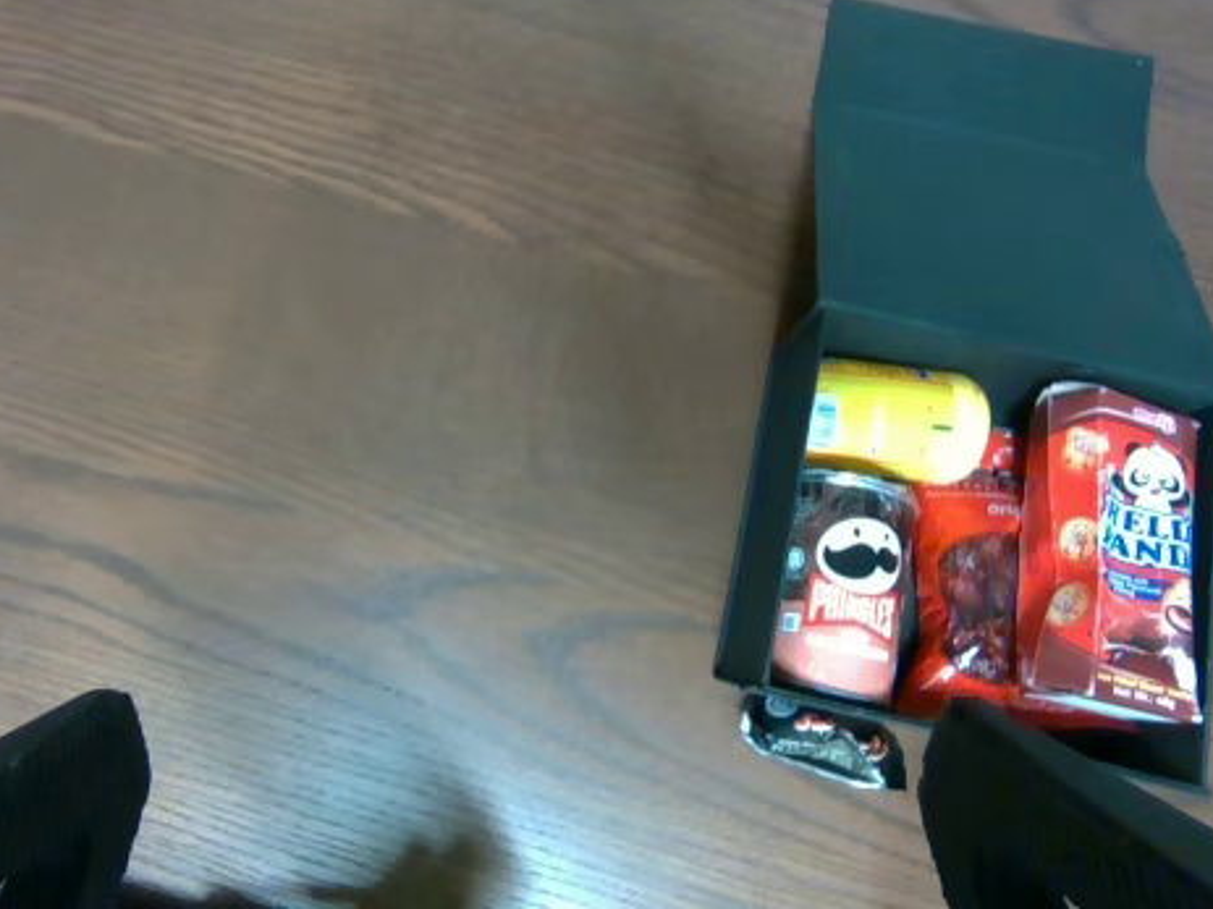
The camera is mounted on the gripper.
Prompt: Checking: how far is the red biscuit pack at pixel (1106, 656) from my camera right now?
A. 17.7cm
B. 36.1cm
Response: B

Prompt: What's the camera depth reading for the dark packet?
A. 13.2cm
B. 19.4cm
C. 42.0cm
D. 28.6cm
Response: C

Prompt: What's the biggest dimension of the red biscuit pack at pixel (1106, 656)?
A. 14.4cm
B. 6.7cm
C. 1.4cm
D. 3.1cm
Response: A

